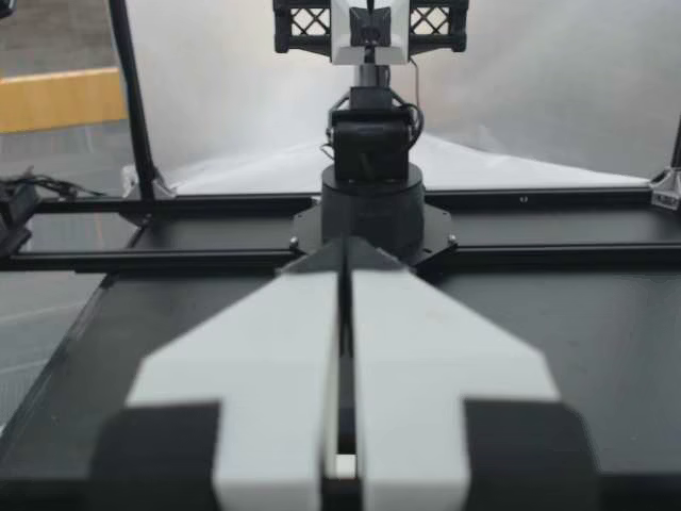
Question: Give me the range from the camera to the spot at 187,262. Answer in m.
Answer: Somewhere near 0.756 m.

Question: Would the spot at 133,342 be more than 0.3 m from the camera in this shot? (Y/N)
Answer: Y.

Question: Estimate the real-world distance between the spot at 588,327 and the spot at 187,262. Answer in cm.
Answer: The distance is about 42.5 cm.

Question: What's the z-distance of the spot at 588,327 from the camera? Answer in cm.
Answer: The spot at 588,327 sits about 63.8 cm away.

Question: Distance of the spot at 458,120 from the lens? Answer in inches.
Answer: 46.5 in.

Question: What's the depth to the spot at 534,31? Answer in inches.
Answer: That's 42.1 in.

